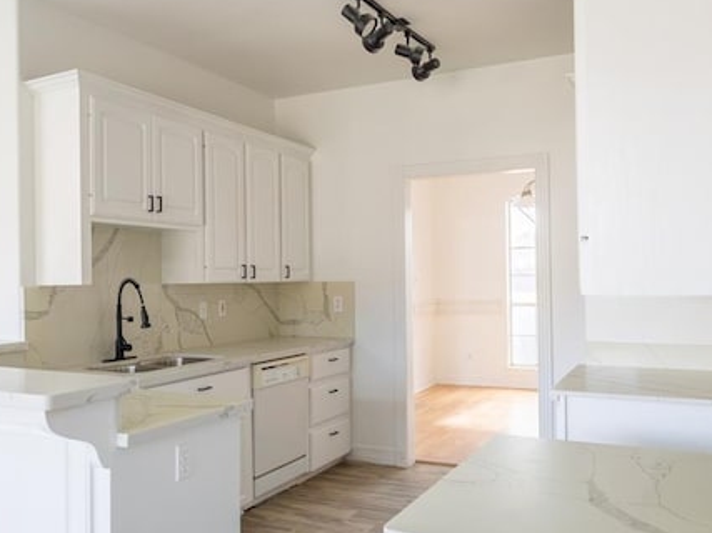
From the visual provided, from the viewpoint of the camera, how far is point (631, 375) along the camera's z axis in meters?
2.86

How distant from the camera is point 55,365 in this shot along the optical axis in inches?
129

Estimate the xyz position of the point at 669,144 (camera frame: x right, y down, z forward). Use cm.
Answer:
(48, -19, 105)

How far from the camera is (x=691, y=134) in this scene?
3.39ft

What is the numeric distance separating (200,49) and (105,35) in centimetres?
59

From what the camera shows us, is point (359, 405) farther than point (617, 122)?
Yes

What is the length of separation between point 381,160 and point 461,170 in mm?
612

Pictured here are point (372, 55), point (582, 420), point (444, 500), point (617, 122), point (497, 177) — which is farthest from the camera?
point (497, 177)

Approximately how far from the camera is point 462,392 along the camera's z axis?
7.87m

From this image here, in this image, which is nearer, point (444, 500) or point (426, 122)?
point (444, 500)

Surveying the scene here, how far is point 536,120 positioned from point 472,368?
4449mm

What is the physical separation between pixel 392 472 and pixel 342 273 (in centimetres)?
148

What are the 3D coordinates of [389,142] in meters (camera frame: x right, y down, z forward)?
(0.24, -0.90, 4.88)

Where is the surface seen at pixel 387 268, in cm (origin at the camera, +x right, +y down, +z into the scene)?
(23, 2, 487)

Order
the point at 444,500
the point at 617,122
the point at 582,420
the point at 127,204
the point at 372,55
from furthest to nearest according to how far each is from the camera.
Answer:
the point at 372,55 → the point at 127,204 → the point at 582,420 → the point at 444,500 → the point at 617,122

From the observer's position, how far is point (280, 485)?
408 centimetres

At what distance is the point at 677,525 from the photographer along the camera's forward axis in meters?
1.23

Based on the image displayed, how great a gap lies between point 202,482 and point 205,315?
2.32m

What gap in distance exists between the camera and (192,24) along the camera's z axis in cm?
361

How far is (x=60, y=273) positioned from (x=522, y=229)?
620 cm

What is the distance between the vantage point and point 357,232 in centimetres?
498

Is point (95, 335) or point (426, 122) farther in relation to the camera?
point (426, 122)

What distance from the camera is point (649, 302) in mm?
3043
